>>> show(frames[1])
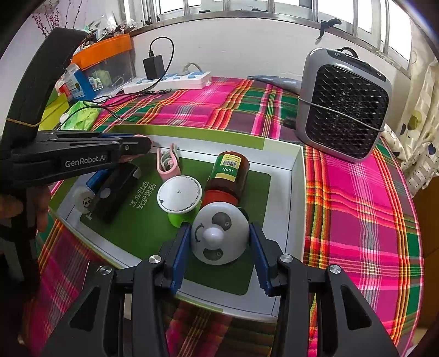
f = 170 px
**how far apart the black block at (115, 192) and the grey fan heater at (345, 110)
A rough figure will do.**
10 inches or so.

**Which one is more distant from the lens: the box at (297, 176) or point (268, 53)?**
My answer is point (268, 53).

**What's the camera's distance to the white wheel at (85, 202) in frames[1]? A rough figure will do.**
Somewhere near 5 inches.

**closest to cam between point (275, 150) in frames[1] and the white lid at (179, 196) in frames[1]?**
Looks like the white lid at (179, 196) in frames[1].

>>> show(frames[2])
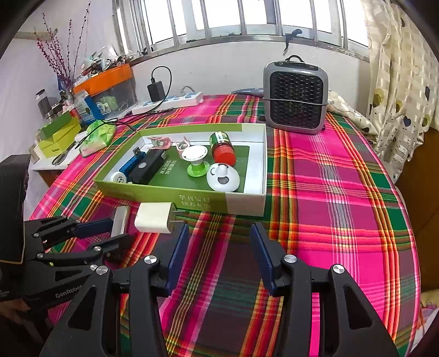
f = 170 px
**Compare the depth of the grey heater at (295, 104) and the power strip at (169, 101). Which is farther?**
The farther one is the power strip.

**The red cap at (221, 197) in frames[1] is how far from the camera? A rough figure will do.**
Somewhere near 5 inches.

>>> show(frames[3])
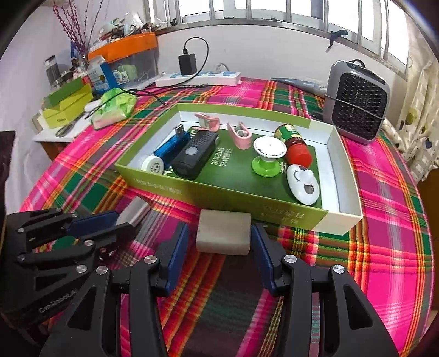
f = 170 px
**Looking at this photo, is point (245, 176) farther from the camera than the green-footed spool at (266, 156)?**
yes

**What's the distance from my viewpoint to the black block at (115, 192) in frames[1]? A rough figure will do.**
Depth: 5 inches.

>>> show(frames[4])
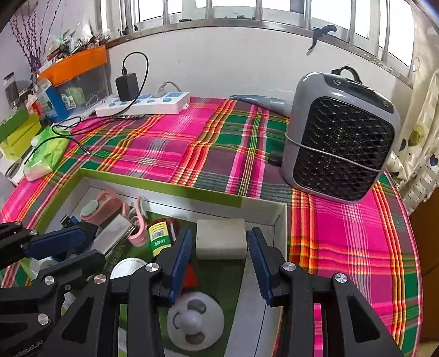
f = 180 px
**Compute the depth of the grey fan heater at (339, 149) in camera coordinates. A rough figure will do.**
That's 5 inches.

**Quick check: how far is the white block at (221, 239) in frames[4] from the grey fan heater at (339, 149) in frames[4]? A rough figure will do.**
Around 5 inches.

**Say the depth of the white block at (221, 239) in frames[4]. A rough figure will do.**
That's 5 inches.

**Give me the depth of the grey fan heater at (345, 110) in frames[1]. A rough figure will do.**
Its depth is about 5 inches.

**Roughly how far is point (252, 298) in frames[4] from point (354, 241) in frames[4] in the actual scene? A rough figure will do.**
The distance is about 5 inches.

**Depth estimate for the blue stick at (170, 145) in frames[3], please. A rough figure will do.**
Looks like 7 inches.

